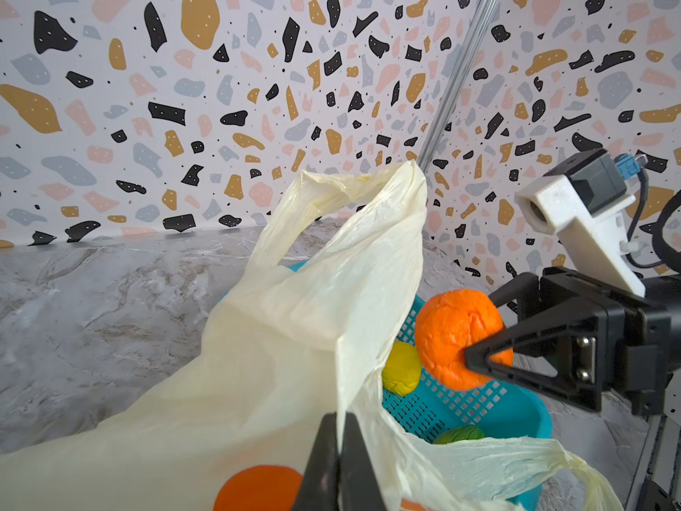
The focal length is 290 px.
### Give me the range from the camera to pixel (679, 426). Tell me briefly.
0.534 m or so.

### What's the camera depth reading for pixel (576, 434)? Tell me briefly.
0.452 m.

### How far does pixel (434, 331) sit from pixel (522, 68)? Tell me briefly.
Straight line: 0.755 m.

